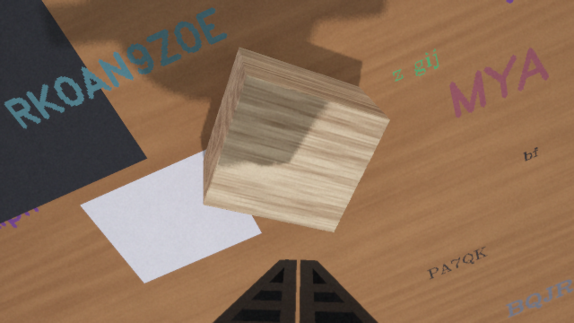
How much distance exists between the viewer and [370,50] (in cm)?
18.6

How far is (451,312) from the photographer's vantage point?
278 mm

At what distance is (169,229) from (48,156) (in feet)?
0.207

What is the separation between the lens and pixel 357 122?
158mm

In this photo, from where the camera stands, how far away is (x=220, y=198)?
6.46 inches

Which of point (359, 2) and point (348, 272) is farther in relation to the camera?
point (348, 272)

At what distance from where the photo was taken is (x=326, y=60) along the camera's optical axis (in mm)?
185

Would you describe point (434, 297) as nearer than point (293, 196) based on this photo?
No

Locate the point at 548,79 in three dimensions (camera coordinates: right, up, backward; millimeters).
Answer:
(125, 39, -207)

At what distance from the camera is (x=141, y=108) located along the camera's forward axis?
182mm

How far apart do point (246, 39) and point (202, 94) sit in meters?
0.030

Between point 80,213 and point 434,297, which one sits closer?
point 80,213

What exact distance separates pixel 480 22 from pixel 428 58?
0.026m

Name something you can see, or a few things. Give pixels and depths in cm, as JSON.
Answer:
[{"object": "block", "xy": [289, 143], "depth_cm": 15.8}]

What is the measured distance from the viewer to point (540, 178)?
23.6cm

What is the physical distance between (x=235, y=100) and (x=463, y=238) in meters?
0.167

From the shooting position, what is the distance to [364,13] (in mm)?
178

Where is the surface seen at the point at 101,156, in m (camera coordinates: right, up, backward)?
(-0.081, 0.002, -0.189)
